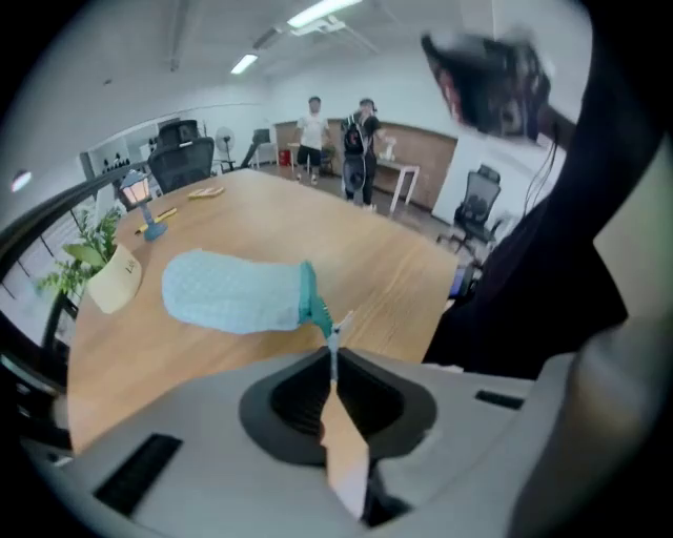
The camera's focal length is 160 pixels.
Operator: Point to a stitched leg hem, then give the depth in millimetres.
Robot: I don't see the stitched leg hem anywhere in the frame.
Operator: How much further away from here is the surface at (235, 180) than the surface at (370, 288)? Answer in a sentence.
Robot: From the viewpoint, the surface at (235, 180) is farther than the surface at (370, 288) by approximately 406 millimetres.
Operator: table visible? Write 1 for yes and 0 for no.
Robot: 1
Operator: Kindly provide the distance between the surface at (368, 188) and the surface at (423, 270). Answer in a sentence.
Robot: The surface at (423, 270) lies at a distance from the surface at (368, 188) of about 2224 millimetres.
